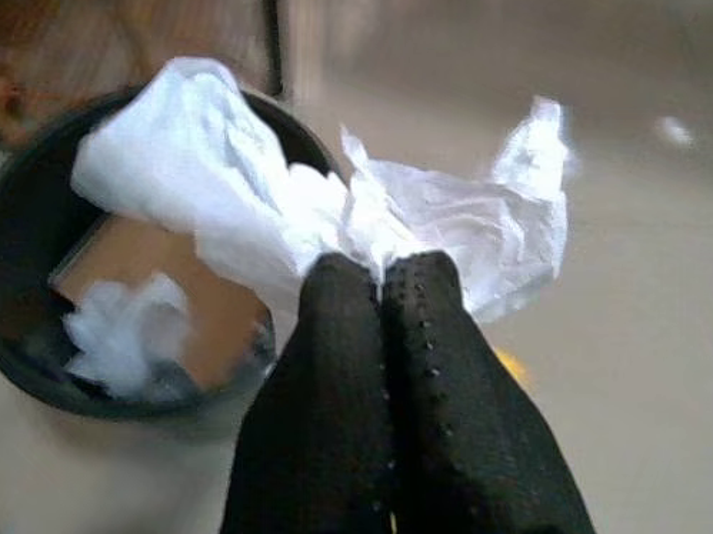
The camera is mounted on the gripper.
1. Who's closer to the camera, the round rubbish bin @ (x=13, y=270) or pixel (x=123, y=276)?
The round rubbish bin @ (x=13, y=270)
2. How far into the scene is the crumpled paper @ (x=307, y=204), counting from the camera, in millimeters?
Approx. 108 millimeters
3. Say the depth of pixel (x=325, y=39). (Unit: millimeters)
Approx. 742 millimeters
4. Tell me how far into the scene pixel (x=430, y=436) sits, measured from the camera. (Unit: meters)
Approx. 0.062 meters
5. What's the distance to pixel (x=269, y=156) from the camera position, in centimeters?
Approx. 11.0 centimeters
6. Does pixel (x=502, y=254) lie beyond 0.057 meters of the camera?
Yes
